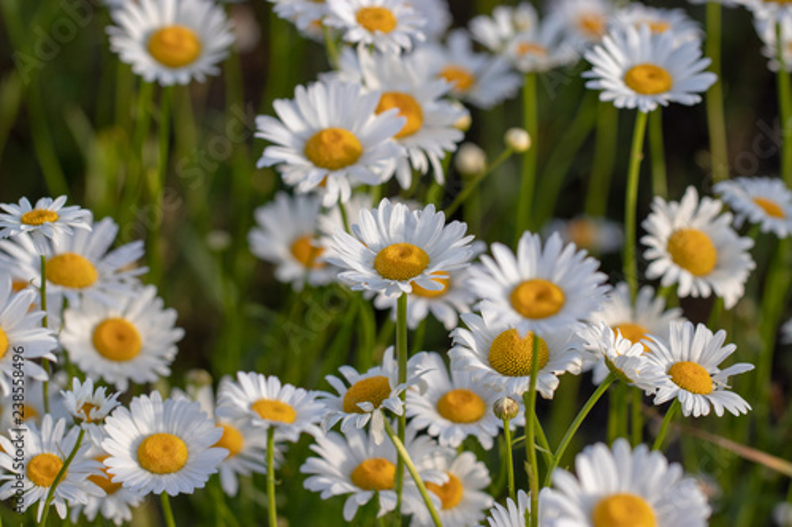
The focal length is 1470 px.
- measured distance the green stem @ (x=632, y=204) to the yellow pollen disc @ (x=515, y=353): 11.9 cm
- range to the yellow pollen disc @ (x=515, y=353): 40.9 cm
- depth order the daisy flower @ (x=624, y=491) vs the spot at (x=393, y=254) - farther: The spot at (x=393, y=254)
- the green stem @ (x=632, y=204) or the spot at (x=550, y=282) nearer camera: The spot at (x=550, y=282)
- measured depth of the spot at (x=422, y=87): 53.7 cm
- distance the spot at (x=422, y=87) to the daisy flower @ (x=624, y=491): 23.0 cm
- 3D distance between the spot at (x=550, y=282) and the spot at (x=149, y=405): 12.1 cm
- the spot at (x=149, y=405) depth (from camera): 42.4 cm
